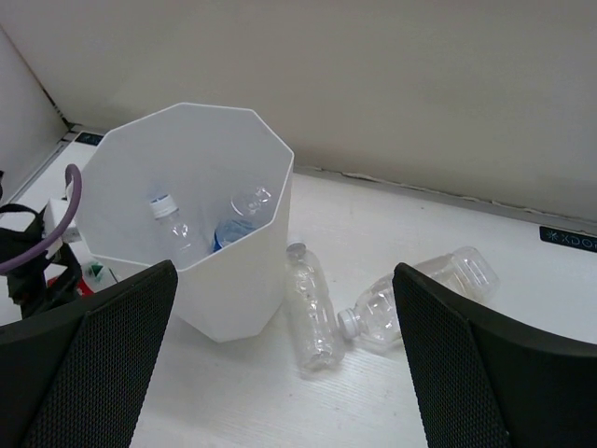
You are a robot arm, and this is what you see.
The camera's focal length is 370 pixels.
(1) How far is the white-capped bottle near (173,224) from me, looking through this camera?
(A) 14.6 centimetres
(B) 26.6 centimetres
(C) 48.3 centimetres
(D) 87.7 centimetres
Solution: C
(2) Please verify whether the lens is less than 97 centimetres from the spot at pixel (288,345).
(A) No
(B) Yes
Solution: B
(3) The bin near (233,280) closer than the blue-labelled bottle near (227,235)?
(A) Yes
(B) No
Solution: A
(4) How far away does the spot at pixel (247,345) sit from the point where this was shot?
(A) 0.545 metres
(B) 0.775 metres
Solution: A
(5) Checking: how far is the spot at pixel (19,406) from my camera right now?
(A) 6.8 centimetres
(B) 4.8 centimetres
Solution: A
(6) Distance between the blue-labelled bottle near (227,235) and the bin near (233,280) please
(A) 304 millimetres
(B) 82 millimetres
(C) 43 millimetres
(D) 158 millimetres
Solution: D
